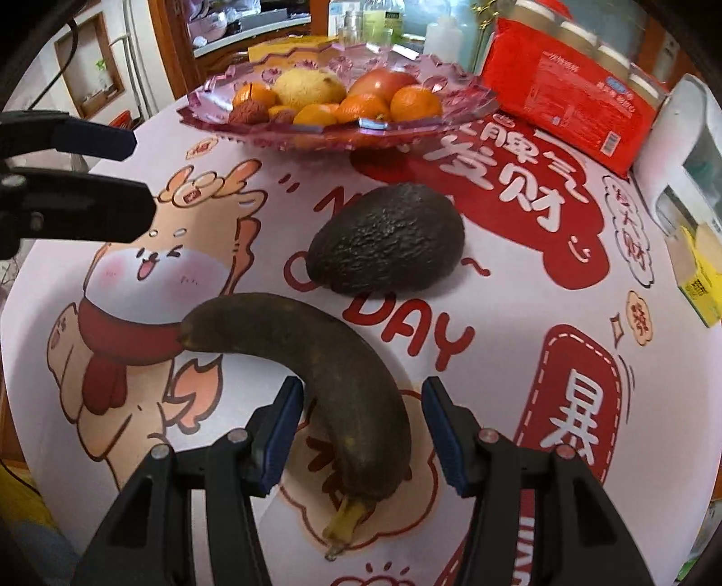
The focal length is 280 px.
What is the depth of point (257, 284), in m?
0.15
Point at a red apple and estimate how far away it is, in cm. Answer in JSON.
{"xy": [382, 82], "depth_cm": 16.7}
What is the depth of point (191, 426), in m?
0.12
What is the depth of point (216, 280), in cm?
15.5
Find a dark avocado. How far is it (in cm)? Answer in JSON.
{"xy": [400, 239], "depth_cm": 11.5}
